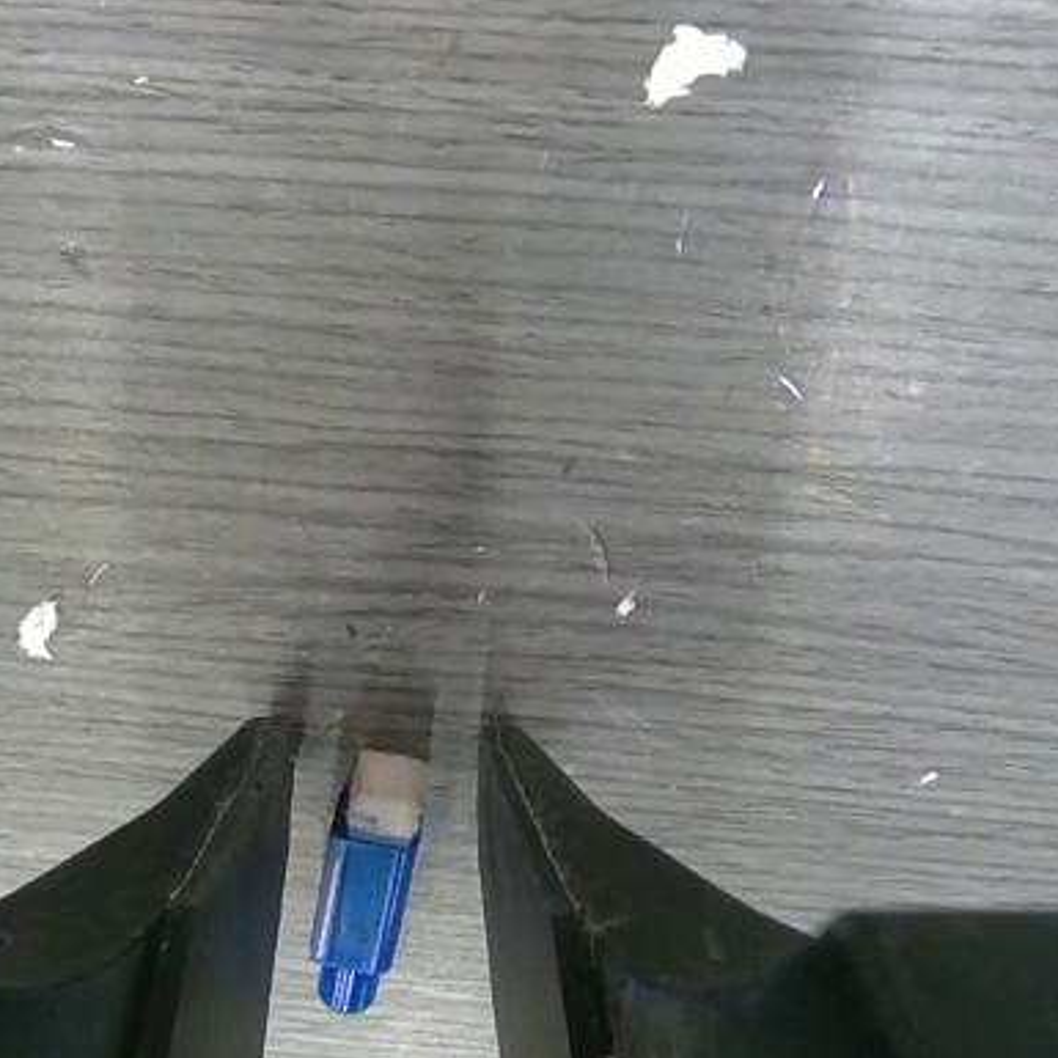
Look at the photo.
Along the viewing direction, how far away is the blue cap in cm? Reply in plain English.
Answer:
The z-distance from the camera to the blue cap is 15.1 cm.
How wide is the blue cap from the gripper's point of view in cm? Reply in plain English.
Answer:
Width-wise, the blue cap comes in at 1.2 cm.
